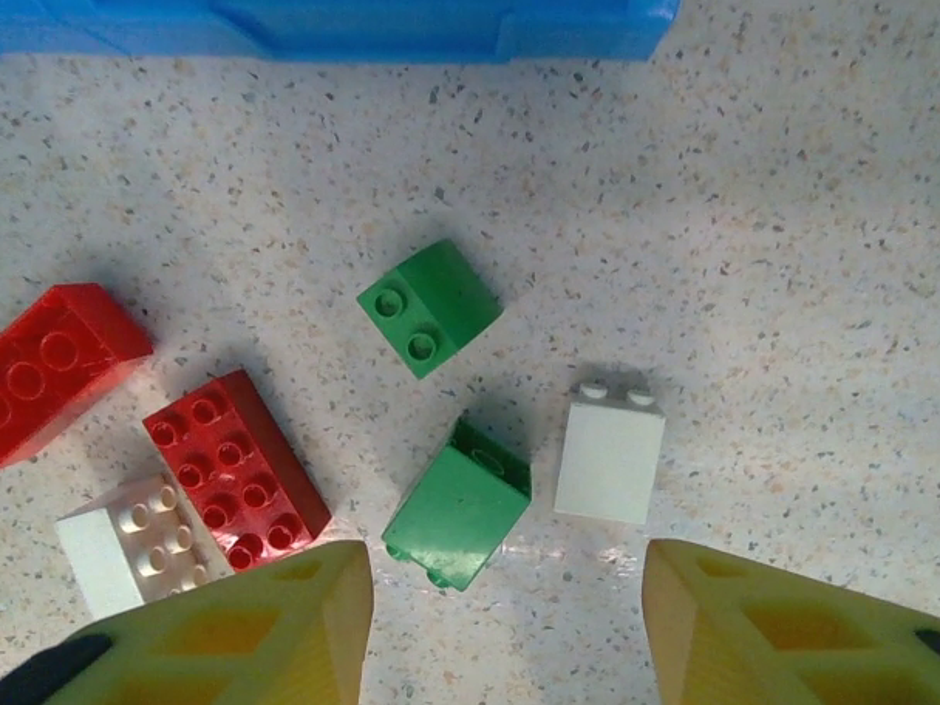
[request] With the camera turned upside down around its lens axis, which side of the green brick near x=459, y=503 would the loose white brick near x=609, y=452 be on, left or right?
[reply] Left.
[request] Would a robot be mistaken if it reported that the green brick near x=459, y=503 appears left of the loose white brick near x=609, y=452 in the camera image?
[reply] No.
